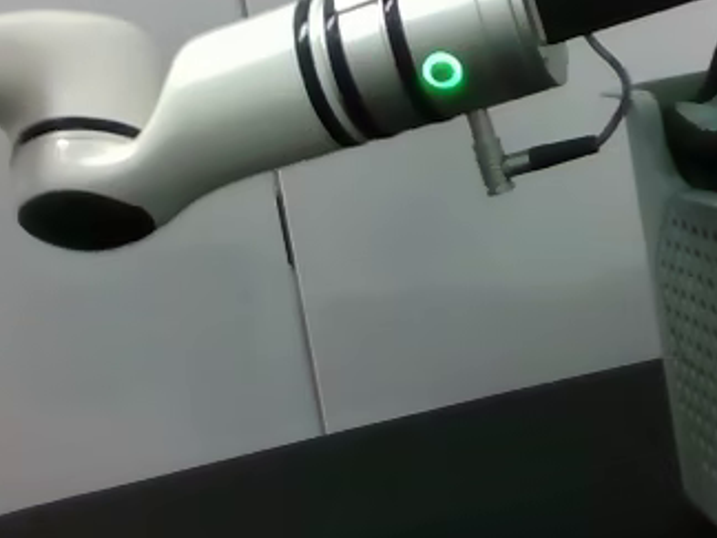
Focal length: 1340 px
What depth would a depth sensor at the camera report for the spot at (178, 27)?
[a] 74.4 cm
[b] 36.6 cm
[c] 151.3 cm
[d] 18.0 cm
a
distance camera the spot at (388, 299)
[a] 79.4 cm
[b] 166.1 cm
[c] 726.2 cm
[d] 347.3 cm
a
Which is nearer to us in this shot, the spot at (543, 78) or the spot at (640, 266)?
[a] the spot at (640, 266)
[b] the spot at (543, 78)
b
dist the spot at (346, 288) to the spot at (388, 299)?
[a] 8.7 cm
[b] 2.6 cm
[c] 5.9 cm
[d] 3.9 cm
b
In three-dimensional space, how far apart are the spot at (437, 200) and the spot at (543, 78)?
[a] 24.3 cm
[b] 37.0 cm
b
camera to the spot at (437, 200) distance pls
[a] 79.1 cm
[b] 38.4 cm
a
